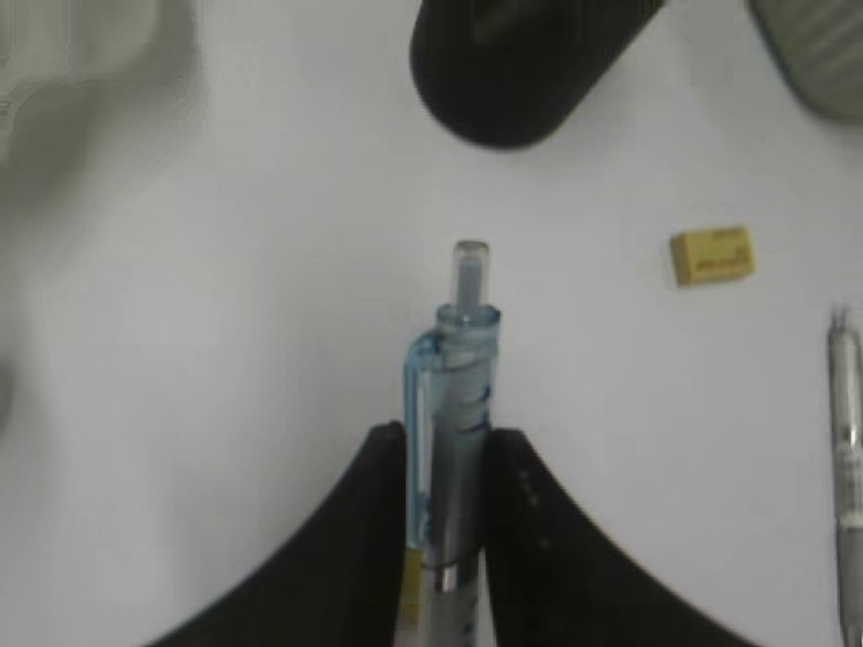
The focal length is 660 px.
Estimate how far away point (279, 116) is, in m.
0.265
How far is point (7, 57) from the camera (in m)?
0.239
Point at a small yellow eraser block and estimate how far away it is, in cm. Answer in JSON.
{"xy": [708, 255], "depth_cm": 28.5}
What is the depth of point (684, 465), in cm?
27.6
